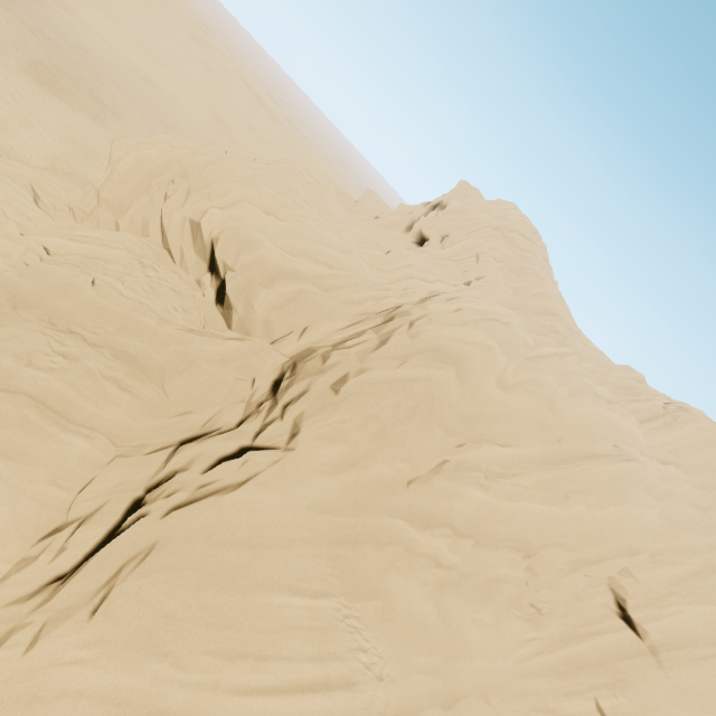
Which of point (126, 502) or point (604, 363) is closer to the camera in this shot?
point (126, 502)

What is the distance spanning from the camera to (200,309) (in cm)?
1586

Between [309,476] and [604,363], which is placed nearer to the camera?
[309,476]

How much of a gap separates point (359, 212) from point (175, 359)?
67.5 ft

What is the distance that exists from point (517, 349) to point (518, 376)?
4.04 ft

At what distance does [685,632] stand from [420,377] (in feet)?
45.4

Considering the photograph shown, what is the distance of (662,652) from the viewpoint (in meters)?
12.7

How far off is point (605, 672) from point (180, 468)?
1653 cm

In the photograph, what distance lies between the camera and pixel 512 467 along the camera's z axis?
12.3 metres

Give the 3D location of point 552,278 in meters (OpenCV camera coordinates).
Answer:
(12.56, -5.18, 23.17)

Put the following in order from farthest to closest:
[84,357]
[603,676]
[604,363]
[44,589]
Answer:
[604,363]
[603,676]
[84,357]
[44,589]

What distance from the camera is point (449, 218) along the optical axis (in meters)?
22.3

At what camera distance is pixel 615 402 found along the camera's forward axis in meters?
14.6

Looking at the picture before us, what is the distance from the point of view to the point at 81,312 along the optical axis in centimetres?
1198

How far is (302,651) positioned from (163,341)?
10.6m

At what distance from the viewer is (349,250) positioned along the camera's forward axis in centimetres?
1575

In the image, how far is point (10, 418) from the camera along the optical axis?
30.8 ft

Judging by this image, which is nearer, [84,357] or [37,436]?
[37,436]

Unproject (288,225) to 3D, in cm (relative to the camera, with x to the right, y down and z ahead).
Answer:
(-290, -550, 1485)

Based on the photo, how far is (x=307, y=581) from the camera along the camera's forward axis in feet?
28.0

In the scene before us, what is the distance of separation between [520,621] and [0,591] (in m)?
15.0

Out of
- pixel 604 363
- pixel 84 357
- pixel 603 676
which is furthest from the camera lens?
pixel 604 363

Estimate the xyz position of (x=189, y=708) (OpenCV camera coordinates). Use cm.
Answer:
(-318, 663, 677)
